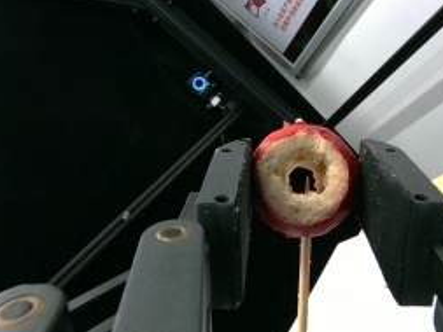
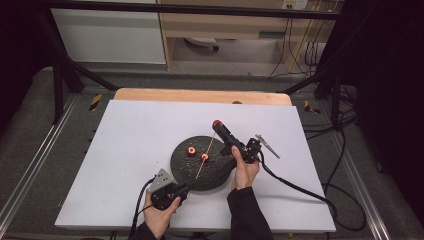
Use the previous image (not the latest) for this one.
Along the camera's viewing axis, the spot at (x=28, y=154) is 4.5ft out.
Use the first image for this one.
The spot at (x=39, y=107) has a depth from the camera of 4.7ft.
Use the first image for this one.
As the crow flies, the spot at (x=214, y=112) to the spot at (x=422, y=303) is 5.2ft.
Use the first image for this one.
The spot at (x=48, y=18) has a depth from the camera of 5.1ft.
